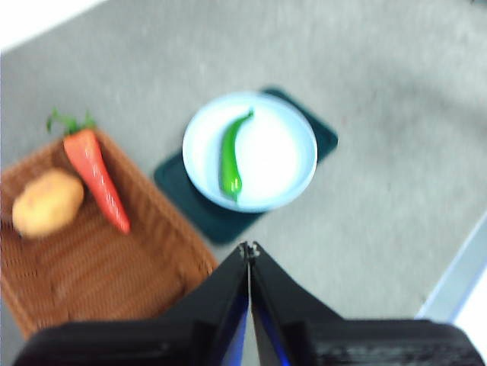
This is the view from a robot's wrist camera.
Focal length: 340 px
true width of the pale plate located at (276, 152):
0.21 m
deeper of the pale plate located at (276, 152) and the wicker basket located at (85, 272):
The pale plate
